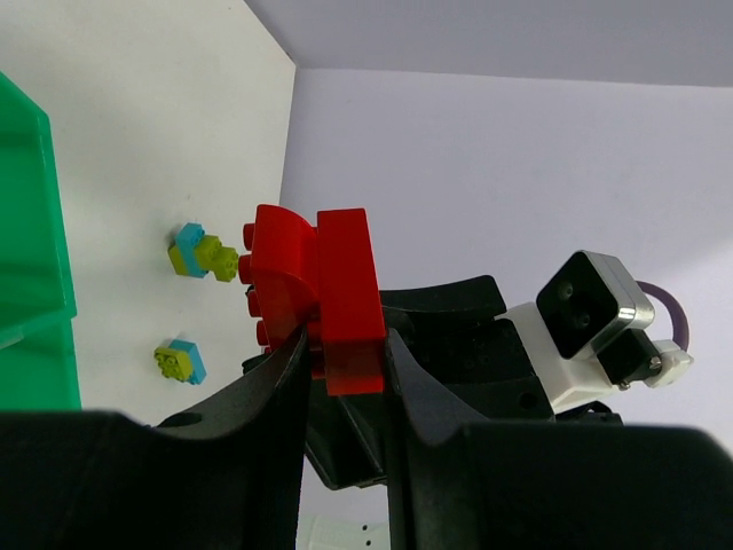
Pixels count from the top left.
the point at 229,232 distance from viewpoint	70 centimetres.
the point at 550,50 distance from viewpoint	71 centimetres.
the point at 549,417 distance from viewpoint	18 centimetres.
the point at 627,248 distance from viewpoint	78 centimetres.
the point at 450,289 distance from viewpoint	22 centimetres.
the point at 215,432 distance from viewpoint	6 centimetres.
